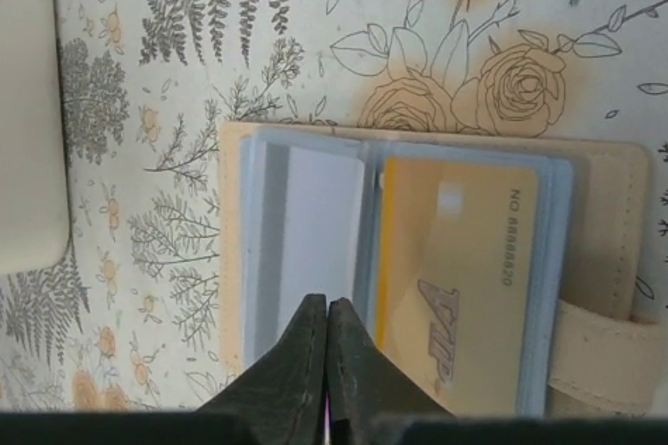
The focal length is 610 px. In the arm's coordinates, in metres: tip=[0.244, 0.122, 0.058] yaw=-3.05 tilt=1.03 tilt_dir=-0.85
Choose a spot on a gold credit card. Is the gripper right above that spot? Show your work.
Gold credit card: pixel (456, 204)
Spot straight below the gripper: (426, 287)
Error right in the image: about 0.010 m
Error up in the image: about 0.025 m
Image right, in the arm's axes = (cos(yaw), sin(yaw)) = (cos(-3.05), sin(-3.05)) = (-0.996, -0.091)
Image up, in the arm's axes = (-sin(yaw), cos(yaw)) = (0.091, -0.996)
Move = error right * image right + error up * image up = 0.010 * (-0.996, -0.091) + 0.025 * (0.091, -0.996) = (-0.008, -0.026) m
New position = tip + move = (0.244, 0.122) + (-0.008, -0.026) = (0.236, 0.096) m
Distance to move = sqrt((-0.008)^2 + (-0.026)^2) = 0.027 m
Lined up (within 0.02 m)? 0.027 >= 0.02, so no
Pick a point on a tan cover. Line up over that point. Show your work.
Tan cover: pixel (609, 348)
Spot straight below the gripper: (426, 287)
Error right in the image: about 0.050 m
Error up in the image: about -0.009 m
Image right, in the arm's axes = (cos(yaw), sin(yaw)) = (cos(-3.05), sin(-3.05)) = (-0.996, -0.091)
Image up, in the arm's axes = (-sin(yaw), cos(yaw)) = (0.091, -0.996)
Move = error right * image right + error up * image up = 0.050 * (-0.996, -0.091) + (-0.009) * (0.091, -0.996) = (-0.051, 0.004) m
New position = tip + move = (0.244, 0.122) + (-0.051, 0.004) = (0.193, 0.126) m
Distance to move = sqrt((-0.051)^2 + 0.004^2) = 0.051 m
Lined up before moving (within 0.02 m)? 0.051 >= 0.02, so no
